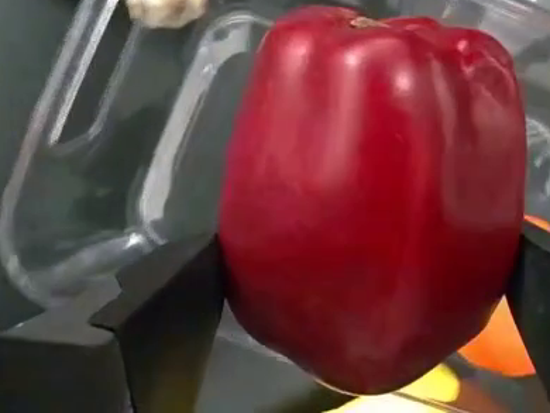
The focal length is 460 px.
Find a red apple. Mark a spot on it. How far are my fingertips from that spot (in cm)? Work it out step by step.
Where the fingertips would meet: pixel (367, 243), depth ≈ 11.0 cm
Red apple: pixel (371, 193), depth ≈ 8.0 cm
Ahead = object depth - fingertip depth = 8.0 - 11.0 = -3.0 cm
Right of the fingertips ≈ -0.2 cm
Down from the fingertips ≈ -1.4 cm
Distance = √(ahead² + right² + down²) = √((-3.0)² + (-0.2)² + (-1.4)²) = 3.3 cm
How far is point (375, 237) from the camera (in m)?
0.081
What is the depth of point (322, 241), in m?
0.084
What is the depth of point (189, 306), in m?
0.081
